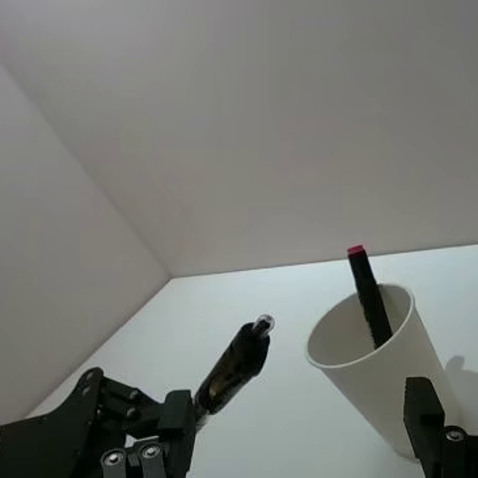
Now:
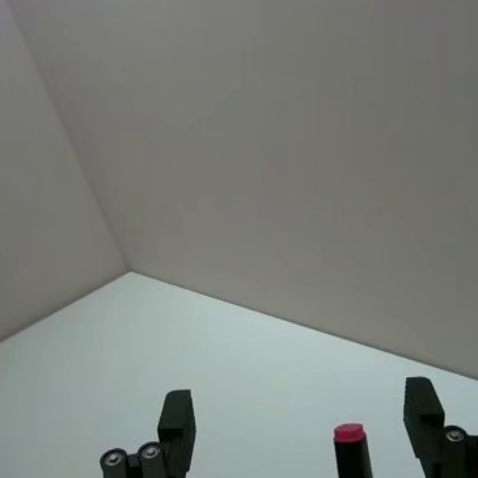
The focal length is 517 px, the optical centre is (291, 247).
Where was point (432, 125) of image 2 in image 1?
[357, 72]
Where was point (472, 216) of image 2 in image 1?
[403, 124]
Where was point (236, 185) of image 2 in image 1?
[241, 169]
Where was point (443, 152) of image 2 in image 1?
[370, 88]
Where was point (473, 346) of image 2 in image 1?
[440, 220]
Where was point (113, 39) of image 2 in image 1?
[120, 92]
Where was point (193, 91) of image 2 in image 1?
[190, 109]
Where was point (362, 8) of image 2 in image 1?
[289, 13]
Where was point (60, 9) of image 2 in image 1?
[74, 84]
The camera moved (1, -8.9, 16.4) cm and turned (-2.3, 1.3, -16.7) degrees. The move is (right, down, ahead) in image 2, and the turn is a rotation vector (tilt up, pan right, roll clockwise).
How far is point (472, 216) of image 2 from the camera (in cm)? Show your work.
Match in image 1: (403, 124)
Lens distortion: small
With the camera's turn undone = (403, 124) rotated by (2.3, -1.3, 16.7) degrees = (426, 139)
Disparity in y = 139 - 216 = -77 px
Pixels from centre = 139 - 247 = -108 px
Depth = (focal length * move down - pixels from centre * move ahead) / disparity = (517 * (-8.9) - (-108) * 16.4) / (-77) = (-4601.3 - (-1771.2)) / (-77) = -2830.1 / (-77) = 36.8 cm
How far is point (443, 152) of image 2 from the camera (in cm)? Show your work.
Match in image 1: (370, 88)
Lens distortion: small
With the camera's turn undone = (370, 88) rotated by (2.3, -1.3, 16.7) degrees = (405, 94)
Disparity in y = 94 - 152 = -58 px
Pixels from centre = 94 - 247 = -153 px
Depth = (focal length * move down - pixels from centre * move ahead) / disparity = (517 * (-8.9) - (-153) * 16.4) / (-58) = (-4601.3 - (-2509.2)) / (-58) = -2092.1 / (-58) = 36.1 cm
